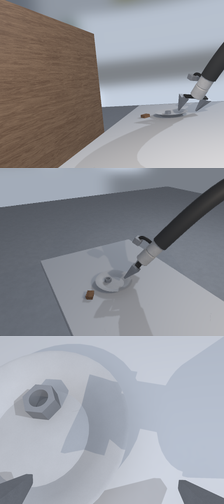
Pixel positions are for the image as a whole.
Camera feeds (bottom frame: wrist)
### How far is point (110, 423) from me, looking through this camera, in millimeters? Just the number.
158

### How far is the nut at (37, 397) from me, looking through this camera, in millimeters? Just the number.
184

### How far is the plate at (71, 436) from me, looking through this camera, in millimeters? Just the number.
170

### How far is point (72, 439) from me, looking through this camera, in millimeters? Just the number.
168

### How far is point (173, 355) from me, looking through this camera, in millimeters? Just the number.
193

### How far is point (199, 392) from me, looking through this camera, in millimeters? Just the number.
173

